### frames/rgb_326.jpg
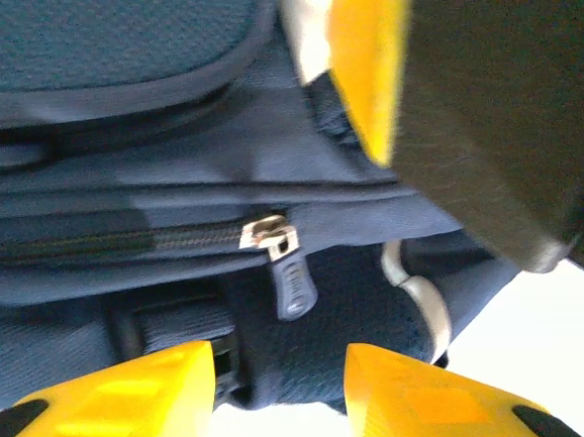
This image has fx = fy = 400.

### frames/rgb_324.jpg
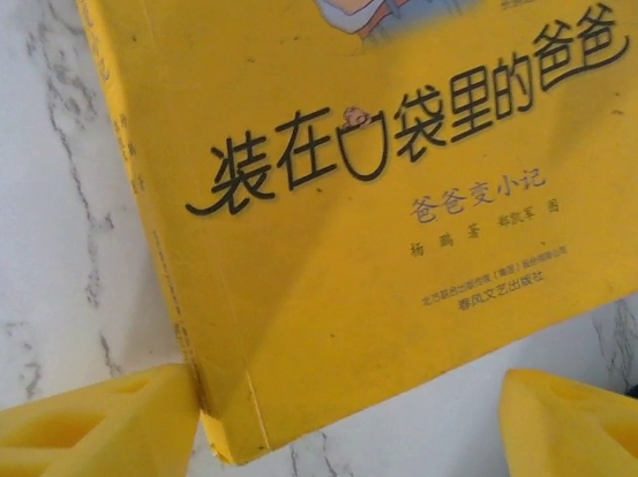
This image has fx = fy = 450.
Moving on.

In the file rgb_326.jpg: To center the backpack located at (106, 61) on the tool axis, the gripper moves 1.4 in to the left and 2.6 in up.
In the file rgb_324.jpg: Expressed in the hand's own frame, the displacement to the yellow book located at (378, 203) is 0.3 in to the right, 1.2 in up and 1.0 in forward.
